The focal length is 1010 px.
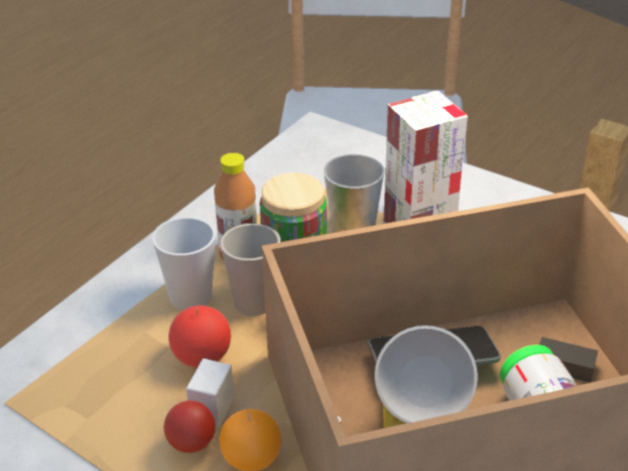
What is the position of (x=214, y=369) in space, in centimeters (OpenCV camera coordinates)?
(-11.2, 15.1, 113.0)

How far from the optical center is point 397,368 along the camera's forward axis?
1.124 meters

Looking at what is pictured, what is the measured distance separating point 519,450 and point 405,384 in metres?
0.187

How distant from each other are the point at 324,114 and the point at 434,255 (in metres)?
1.317

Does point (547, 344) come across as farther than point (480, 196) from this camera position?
No

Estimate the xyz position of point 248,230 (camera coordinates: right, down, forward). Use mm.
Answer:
(-83, -6, 1271)

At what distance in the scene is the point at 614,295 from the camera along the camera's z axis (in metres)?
1.168

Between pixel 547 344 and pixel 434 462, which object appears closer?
pixel 434 462

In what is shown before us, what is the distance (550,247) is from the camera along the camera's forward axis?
4.045 ft

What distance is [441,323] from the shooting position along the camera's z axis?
4.133 feet

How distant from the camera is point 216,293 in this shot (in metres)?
1.316

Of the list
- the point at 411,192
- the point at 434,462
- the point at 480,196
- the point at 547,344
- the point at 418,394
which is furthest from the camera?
the point at 480,196

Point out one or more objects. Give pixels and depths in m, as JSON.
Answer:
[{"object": "bowl", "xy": [425, 374], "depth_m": 1.123}, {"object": "cup", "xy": [186, 268], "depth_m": 1.237}, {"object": "block", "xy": [574, 358], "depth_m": 1.177}]

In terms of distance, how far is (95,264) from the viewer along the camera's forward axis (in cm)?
273.9

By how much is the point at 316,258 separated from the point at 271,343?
11.7 centimetres

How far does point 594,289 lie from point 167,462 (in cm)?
54.2

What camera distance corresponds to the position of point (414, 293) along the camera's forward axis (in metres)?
1.217

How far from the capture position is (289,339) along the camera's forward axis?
104.6cm
